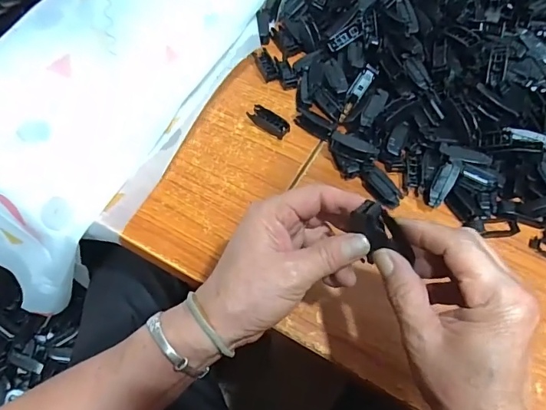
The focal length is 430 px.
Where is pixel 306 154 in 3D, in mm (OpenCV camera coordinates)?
(35, -53, 452)

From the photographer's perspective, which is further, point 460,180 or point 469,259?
point 460,180

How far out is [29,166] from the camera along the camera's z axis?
42.1 cm

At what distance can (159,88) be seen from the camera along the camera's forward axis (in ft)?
1.64

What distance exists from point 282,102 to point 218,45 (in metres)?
0.13

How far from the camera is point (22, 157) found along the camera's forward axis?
1.378 ft

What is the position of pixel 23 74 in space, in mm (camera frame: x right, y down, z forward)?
(-250, -131, 431)

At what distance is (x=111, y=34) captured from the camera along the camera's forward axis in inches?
17.62

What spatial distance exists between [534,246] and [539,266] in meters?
0.02

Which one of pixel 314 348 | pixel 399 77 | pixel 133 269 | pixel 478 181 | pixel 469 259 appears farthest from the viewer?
pixel 133 269

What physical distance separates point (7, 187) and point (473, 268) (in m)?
0.41

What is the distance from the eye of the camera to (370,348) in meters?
0.35

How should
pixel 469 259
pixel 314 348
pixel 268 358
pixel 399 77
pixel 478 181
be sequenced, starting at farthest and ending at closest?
pixel 268 358 → pixel 399 77 → pixel 478 181 → pixel 314 348 → pixel 469 259

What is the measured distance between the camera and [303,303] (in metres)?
0.37

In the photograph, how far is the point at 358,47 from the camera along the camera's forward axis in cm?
47.3

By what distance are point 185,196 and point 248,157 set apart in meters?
0.08

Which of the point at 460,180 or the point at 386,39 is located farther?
the point at 386,39

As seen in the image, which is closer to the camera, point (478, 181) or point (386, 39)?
point (478, 181)

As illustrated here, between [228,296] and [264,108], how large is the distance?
0.841 ft

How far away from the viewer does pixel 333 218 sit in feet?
1.05

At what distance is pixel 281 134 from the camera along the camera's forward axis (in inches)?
18.12

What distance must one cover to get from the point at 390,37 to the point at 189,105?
0.770 ft

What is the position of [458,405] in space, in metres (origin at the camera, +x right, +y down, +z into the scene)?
(0.099, 0.106, 0.228)
